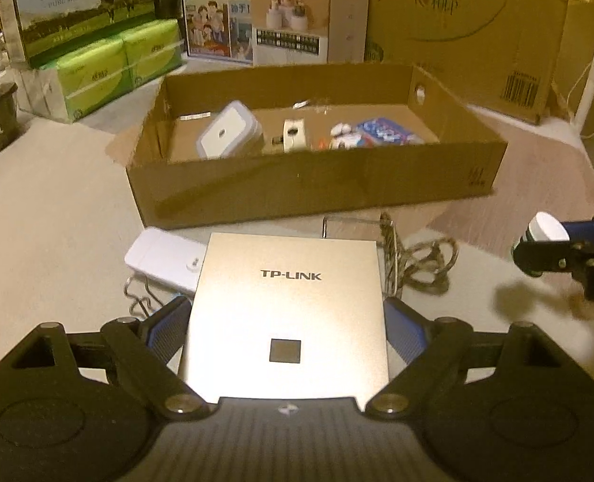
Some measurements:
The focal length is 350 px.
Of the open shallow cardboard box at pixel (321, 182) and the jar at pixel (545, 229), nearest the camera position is the jar.
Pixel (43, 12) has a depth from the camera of 0.338 m.
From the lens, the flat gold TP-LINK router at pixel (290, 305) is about 0.146 m away.
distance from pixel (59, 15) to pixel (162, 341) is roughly 0.555 m
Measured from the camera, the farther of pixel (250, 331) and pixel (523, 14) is pixel (523, 14).
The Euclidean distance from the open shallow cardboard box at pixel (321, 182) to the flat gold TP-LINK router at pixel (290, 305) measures 0.147 m.
